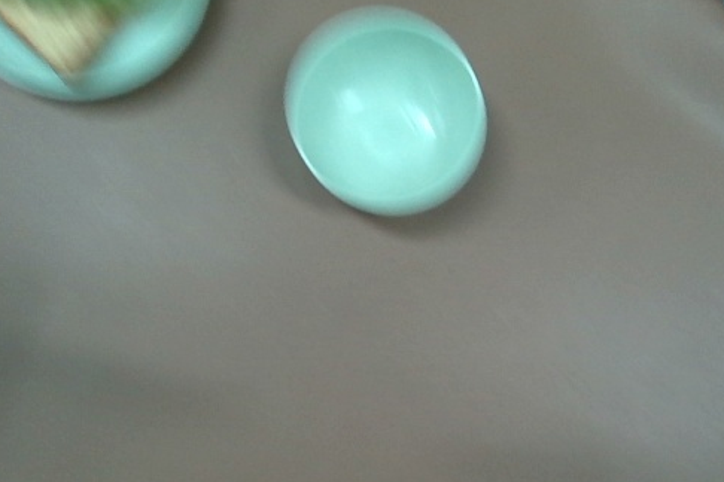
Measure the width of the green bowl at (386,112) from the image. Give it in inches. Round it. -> 5 inches
